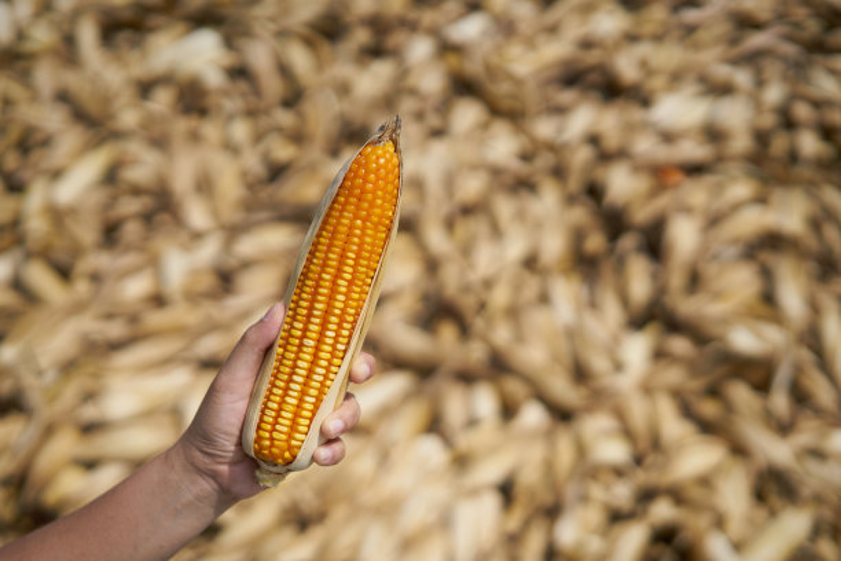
Taking its longest dimension, the corn cob at (x=327, y=310) measures about 8 in.
The object referred to as the husk at (x=357, y=336) is roughly 8 in long.
In reality, the corn cob at (x=327, y=310) is 2 in wide.
